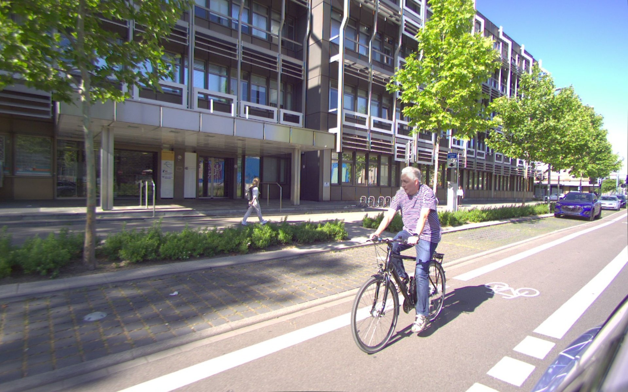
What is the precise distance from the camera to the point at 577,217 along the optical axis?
67.2 ft

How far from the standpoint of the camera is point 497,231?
12.0m

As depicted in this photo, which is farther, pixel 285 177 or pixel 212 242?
pixel 285 177

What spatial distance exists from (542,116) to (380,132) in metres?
9.37

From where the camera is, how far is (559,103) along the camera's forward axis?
19865mm

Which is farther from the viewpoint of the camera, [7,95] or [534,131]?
[534,131]

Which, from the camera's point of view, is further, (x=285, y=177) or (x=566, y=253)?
(x=285, y=177)

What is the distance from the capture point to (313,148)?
1569 cm

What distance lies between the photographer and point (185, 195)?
1670 centimetres

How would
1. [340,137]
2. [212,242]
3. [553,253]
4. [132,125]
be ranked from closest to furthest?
[212,242]
[553,253]
[132,125]
[340,137]

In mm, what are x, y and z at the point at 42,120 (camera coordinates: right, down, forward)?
(-10527, -2720, 12780)

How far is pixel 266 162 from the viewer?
66.6 feet

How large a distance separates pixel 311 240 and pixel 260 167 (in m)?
12.2

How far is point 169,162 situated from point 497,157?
3573 cm

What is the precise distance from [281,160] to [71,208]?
40.8 ft

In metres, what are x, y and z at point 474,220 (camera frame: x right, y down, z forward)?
(7.53, 1.22, 14.83)

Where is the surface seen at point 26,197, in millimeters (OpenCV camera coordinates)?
(-11247, 210, 12900)

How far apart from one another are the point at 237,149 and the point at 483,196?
105 feet

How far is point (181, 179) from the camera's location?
16.6 metres

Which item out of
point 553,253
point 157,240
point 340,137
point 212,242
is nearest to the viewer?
point 157,240

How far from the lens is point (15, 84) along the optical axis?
5.83 m

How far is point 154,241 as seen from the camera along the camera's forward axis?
19.5 feet

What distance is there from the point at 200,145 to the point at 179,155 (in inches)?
50.6
